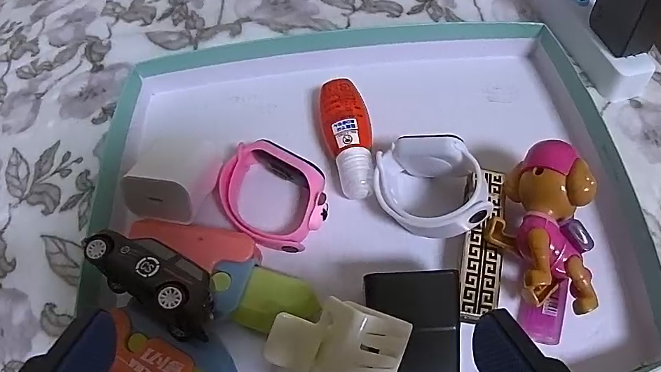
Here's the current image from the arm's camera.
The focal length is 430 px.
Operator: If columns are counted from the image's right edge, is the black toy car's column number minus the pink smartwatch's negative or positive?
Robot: positive
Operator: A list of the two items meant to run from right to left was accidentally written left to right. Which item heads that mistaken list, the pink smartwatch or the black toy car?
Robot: the black toy car
